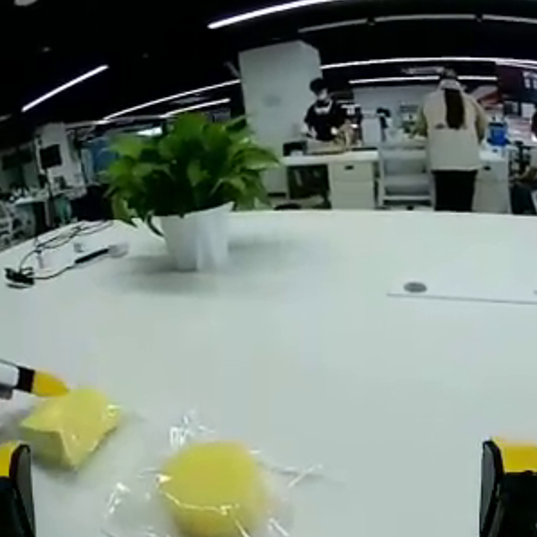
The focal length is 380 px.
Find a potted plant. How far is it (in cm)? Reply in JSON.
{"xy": [184, 179], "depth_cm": 71.4}
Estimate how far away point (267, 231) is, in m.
1.038
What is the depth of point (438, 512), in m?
0.223
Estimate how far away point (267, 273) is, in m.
0.739
